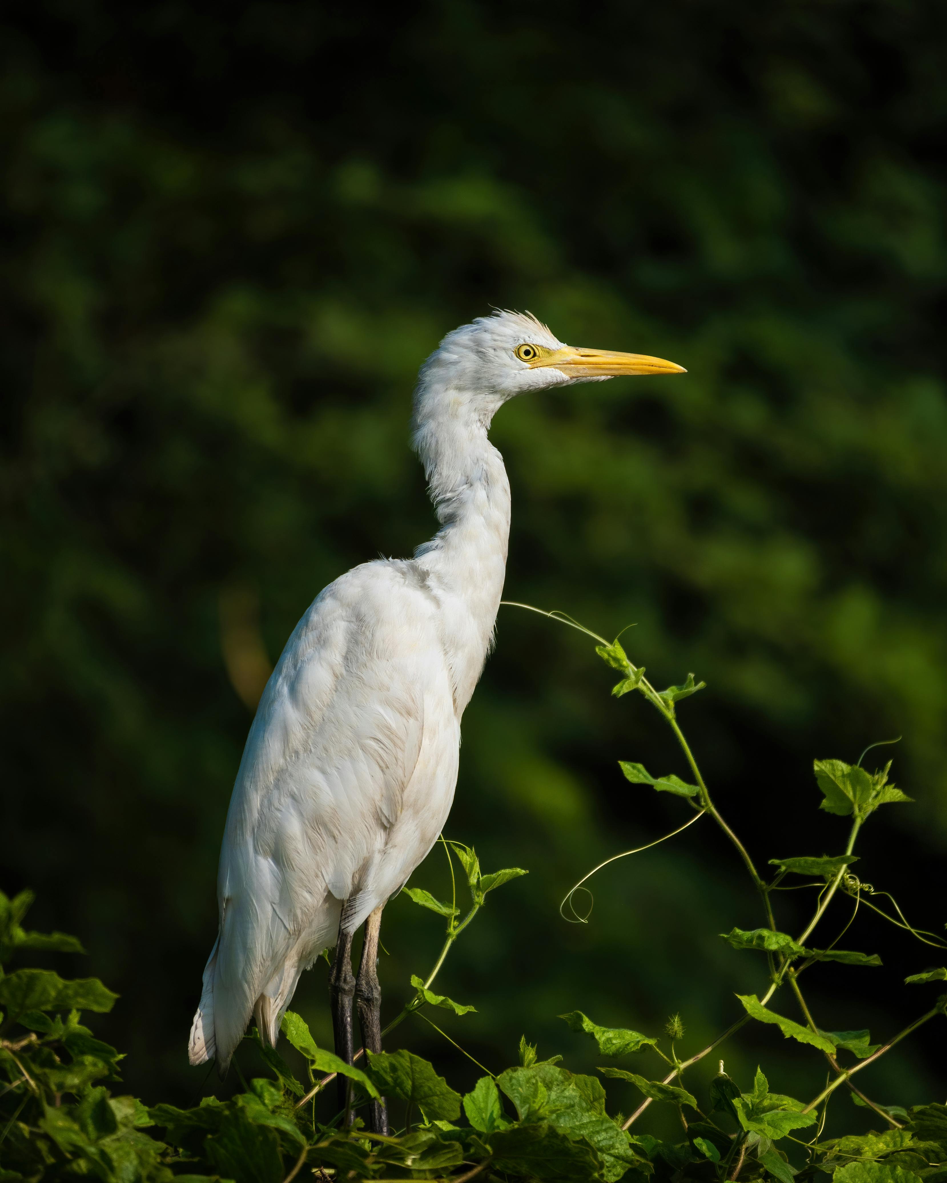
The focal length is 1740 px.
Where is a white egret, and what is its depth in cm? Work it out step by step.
Position in the image: (373, 708)
Opposite edges: (225, 1068), (533, 317)
Size in the image = √((533 - 225)² + (1068 - 317)²) = 812 px
Actual size ≈ 35.0 cm
Distance = focal length × actual size / size in the image = 1740 × 35.0 / 812 = 75.0 cm
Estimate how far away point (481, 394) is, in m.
0.79
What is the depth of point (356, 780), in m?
0.74
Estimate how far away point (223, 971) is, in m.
0.75
